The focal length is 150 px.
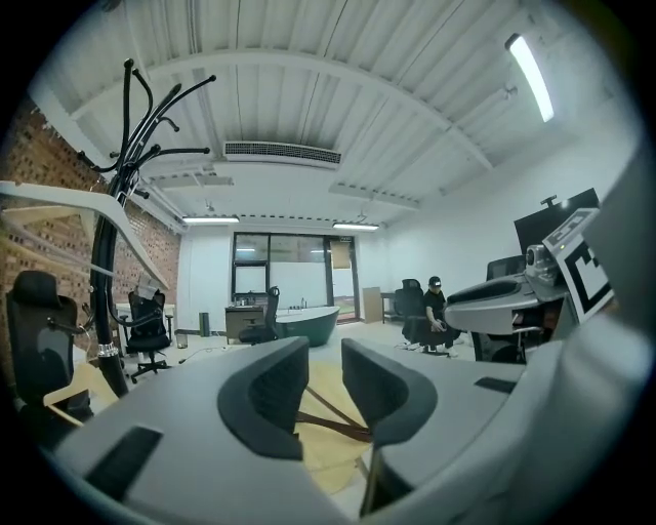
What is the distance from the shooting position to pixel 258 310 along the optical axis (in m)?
3.393

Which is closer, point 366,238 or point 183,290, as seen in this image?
point 183,290

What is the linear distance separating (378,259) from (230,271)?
4.979m

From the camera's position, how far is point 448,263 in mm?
3304

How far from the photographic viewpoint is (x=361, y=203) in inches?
161.49

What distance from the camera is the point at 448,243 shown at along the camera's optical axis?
3.296m

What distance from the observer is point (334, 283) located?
211.85 inches

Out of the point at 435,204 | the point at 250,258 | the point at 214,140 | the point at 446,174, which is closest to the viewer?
the point at 214,140

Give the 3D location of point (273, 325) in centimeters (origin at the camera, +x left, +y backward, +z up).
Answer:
(97.0, -252.3, -112.3)

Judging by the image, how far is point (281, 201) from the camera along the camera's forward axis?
3773 millimetres

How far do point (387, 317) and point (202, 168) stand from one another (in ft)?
19.980

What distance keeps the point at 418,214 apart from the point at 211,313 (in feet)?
21.678

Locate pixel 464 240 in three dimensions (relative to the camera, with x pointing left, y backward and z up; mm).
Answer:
(-3102, -2893, 474)

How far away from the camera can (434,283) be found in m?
2.231

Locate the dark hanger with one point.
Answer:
(330, 421)

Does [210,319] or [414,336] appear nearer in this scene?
[414,336]

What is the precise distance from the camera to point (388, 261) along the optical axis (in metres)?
5.479

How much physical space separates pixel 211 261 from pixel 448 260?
6412 mm
